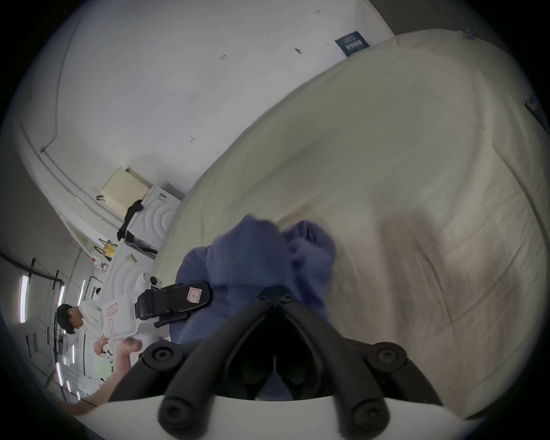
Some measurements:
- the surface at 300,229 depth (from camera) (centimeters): 16
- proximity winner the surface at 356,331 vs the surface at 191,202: surface at 356,331
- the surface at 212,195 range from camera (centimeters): 52
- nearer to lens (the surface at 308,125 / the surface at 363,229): surface at 363,229
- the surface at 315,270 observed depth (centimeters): 12
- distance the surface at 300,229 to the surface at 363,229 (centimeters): 6
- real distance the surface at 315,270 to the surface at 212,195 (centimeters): 48
